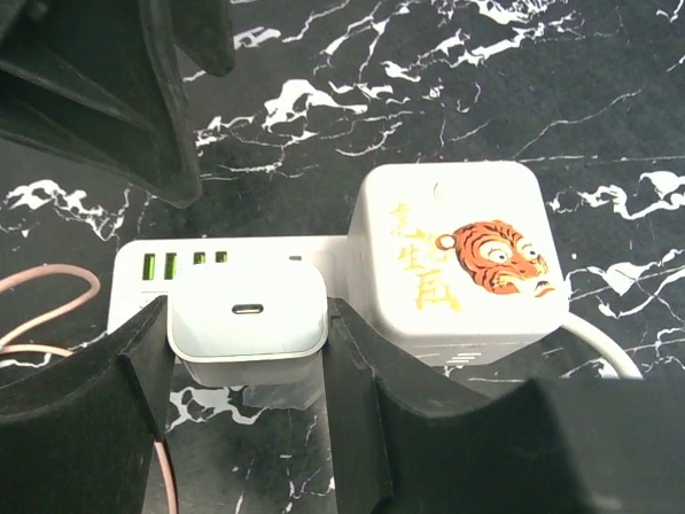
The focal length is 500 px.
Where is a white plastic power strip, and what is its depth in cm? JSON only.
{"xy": [150, 259], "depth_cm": 21.4}
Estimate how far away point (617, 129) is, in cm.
26.6
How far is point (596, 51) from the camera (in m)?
0.286
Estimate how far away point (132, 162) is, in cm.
16.2
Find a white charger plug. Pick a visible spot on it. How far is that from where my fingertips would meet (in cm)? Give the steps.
Where the fingertips would meet: at (248, 309), depth ≈ 14.9 cm
White charger plug: at (248, 308), depth ≈ 13.3 cm
Ahead = object depth - fingertip depth = 13.3 - 14.9 = -1.6 cm
Right of the fingertips ≈ 0.1 cm
Down from the fingertips ≈ -0.2 cm
Distance = sqrt(ahead^2 + right^2 + down^2) = sqrt((-1.6)^2 + 0.1^2 + (-0.2)^2) = 1.6 cm
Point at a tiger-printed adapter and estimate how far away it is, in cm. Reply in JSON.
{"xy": [458, 291], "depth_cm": 14.1}
